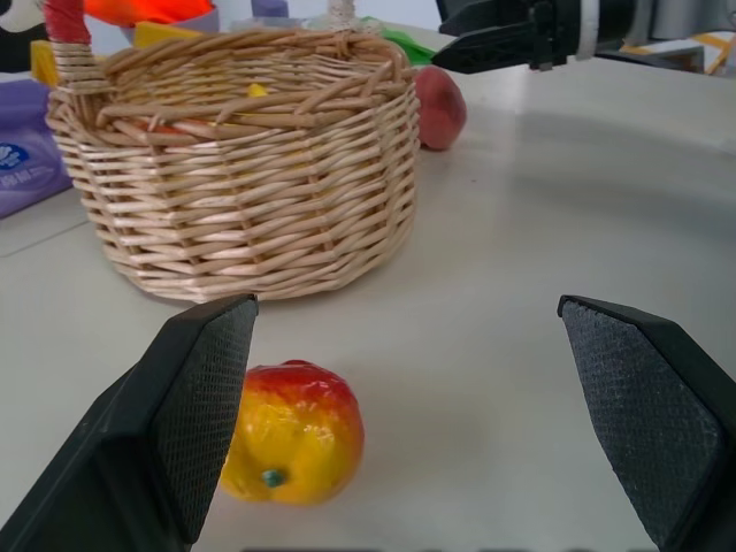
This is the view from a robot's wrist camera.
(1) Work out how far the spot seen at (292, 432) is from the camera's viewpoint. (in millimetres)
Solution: 141
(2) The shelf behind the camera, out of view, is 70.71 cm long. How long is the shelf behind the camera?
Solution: The shelf behind the camera is 70.71 cm long.
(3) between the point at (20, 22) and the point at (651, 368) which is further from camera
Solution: point at (20, 22)
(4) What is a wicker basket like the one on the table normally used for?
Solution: Holding or carrying things
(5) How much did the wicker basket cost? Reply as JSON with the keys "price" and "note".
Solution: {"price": null, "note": "The photo can't show what the basket cost."}
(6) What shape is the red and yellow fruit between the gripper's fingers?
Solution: Roughly round
